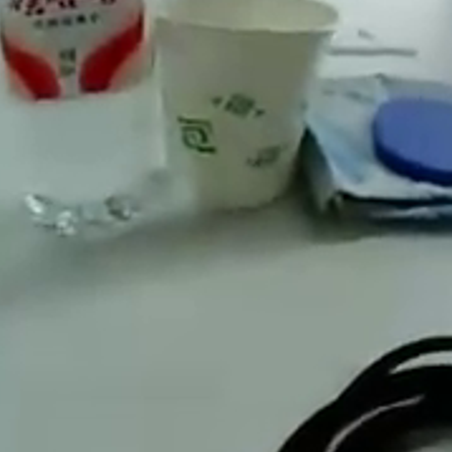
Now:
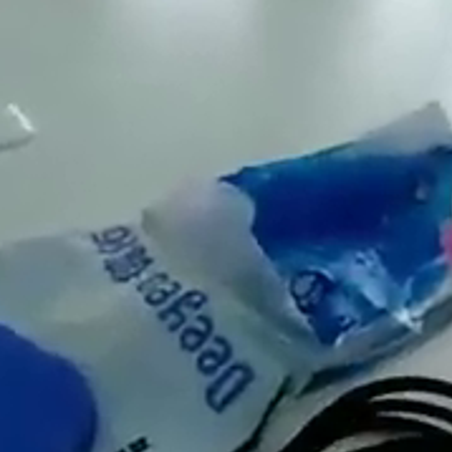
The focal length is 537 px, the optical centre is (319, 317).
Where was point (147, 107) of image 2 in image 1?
out of view
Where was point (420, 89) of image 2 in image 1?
out of view
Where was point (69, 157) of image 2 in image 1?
out of view
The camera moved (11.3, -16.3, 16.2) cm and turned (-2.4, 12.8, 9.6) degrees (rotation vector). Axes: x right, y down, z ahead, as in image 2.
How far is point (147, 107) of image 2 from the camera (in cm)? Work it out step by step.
In image 1: out of view, so can't triangulate
Depth ≈ 28.2 cm
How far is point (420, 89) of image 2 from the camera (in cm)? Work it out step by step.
In image 1: out of view, so can't triangulate
Depth ≈ 35.4 cm
